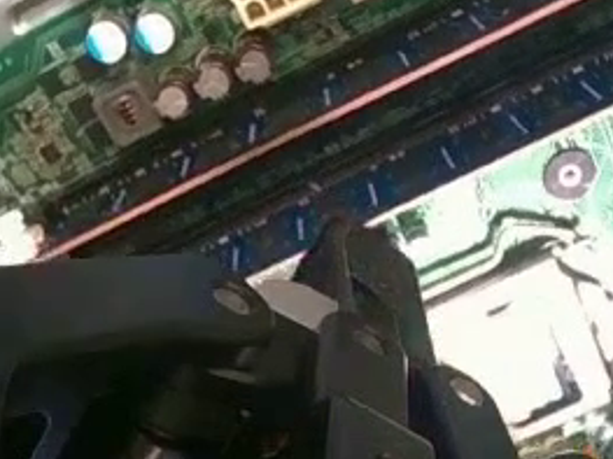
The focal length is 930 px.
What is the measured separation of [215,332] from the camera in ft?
0.346

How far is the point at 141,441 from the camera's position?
10.5cm

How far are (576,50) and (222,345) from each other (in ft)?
0.387

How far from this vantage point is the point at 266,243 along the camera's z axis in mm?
188

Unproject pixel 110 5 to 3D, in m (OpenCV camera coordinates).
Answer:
(-0.040, -0.045, 0.192)

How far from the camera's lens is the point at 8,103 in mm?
201

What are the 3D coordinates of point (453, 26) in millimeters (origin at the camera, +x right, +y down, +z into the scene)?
(28, -38, 179)

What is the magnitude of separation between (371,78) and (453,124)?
0.078 feet

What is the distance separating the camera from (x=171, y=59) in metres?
0.193

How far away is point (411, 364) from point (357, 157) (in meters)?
0.080

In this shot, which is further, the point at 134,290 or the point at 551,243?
the point at 551,243

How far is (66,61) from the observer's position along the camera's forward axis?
19.7 centimetres

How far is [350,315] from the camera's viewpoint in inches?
4.92

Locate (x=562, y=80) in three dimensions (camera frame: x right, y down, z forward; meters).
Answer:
(0.051, -0.029, 0.184)

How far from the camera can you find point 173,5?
191 millimetres

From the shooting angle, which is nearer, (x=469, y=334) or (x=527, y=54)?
(x=527, y=54)

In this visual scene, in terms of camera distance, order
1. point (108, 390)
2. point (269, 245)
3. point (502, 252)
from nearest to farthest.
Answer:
1. point (108, 390)
2. point (269, 245)
3. point (502, 252)

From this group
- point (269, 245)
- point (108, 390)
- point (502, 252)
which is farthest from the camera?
point (502, 252)

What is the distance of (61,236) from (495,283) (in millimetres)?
99

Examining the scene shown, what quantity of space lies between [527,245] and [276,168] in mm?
63

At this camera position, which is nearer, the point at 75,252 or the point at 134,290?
the point at 134,290

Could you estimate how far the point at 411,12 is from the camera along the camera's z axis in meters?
0.193
